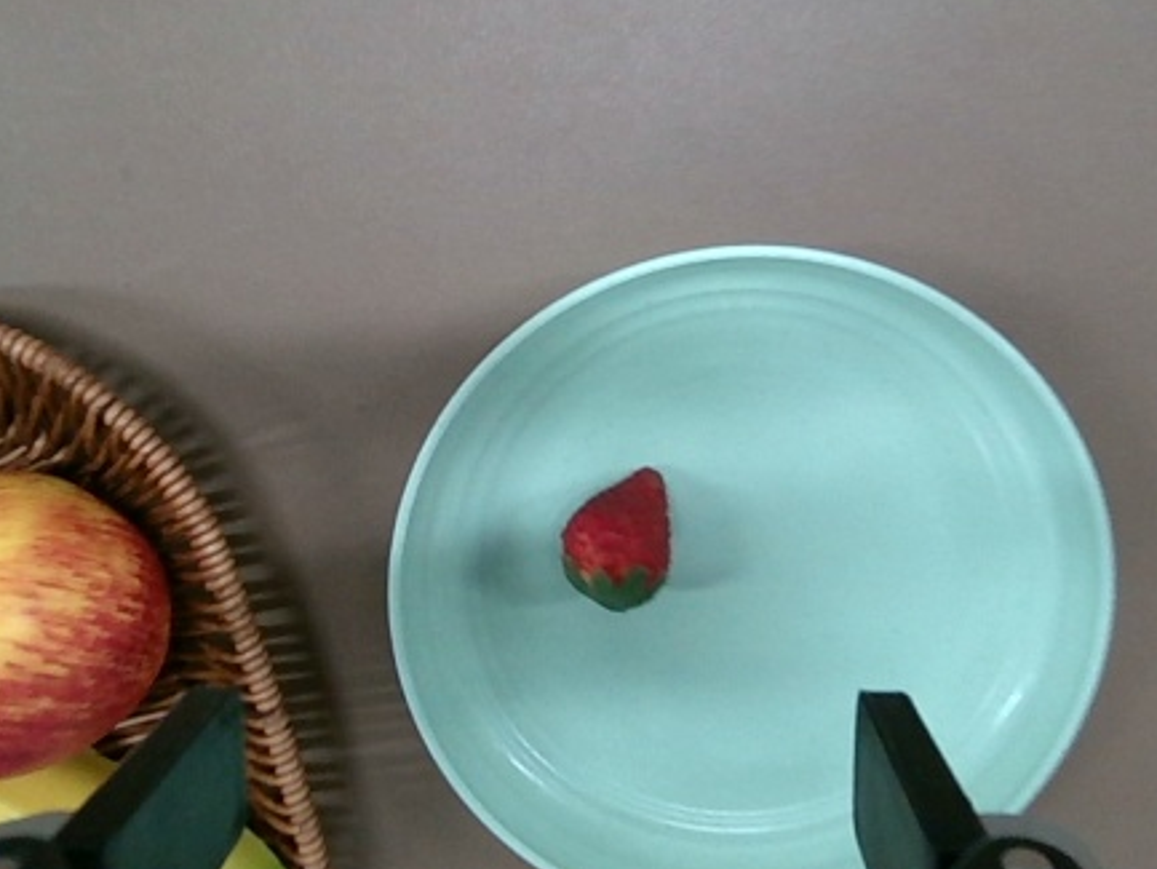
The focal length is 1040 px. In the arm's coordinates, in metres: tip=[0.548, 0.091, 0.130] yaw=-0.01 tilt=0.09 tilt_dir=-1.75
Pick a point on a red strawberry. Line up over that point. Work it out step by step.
Red strawberry: pixel (618, 536)
Spot straight below the gripper: (588, 457)
Offset right in the picture ≈ 0.009 m
Offset up in the picture ≈ -0.012 m
Picture right, in the arm's axes = (cos(yaw), sin(yaw)) = (cos(-0.01), sin(-0.01)) = (1.000, -0.010)
Picture up, in the arm's axes = (-sin(yaw), cos(yaw)) = (0.010, 1.000)
Move = offset right × picture right + offset up × picture up = 0.009 × (1.000, -0.010) + (-0.012) × (0.010, 1.000) = (0.009, -0.012) m
Goal = tip + move = (0.548, 0.091) + (0.009, -0.012) = (0.557, 0.079) m
Distance to move = √(0.009² + (-0.012)²) = 0.015 m
Already lined up (within 0.02 m)? 0.015 < 0.02, so yes
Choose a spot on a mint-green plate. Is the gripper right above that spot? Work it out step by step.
Mint-green plate: pixel (891, 517)
Spot straight below the gripper: (588, 457)
Offset right in the picture ≈ 0.087 m
Offset up in the picture ≈ -0.019 m
Picture right, in the arm's axes = (cos(yaw), sin(yaw)) = (cos(-0.01), sin(-0.01)) = (1.000, -0.010)
Picture up, in the arm's axes = (-sin(yaw), cos(yaw)) = (0.010, 1.000)
Move = offset right × picture right + offset up × picture up = 0.087 × (1.000, -0.010) + (-0.019) × (0.010, 1.000) = (0.087, -0.020) m
Goal = tip + move = (0.548, 0.091) + (0.087, -0.020) = (0.635, 0.071) m
Distance to move = √(0.087² + (-0.020)²) = 0.089 m
Lined up (within 0.02 m)? 0.089 ≥ 0.02, so no
